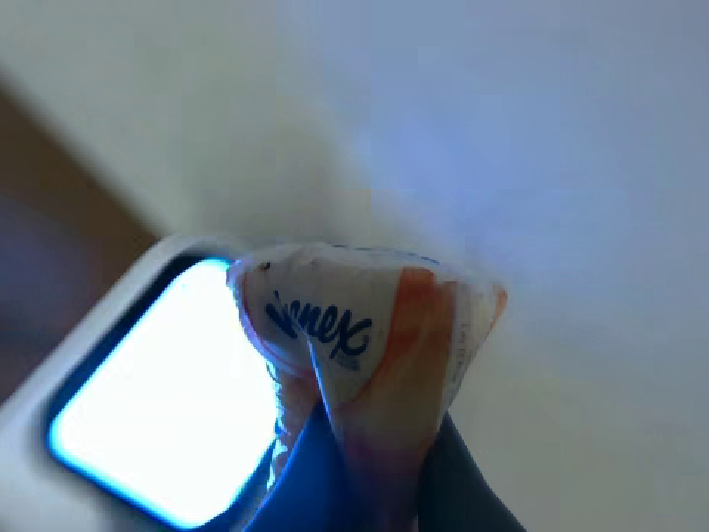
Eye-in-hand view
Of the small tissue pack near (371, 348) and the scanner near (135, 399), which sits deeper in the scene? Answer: the scanner
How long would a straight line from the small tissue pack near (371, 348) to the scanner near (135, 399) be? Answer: roughly 10.9 cm
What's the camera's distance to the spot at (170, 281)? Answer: roughly 16.3 cm
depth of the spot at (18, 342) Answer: roughly 20.2 cm
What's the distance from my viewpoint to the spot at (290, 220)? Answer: roughly 23.7 cm
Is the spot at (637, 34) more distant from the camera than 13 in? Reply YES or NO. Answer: NO
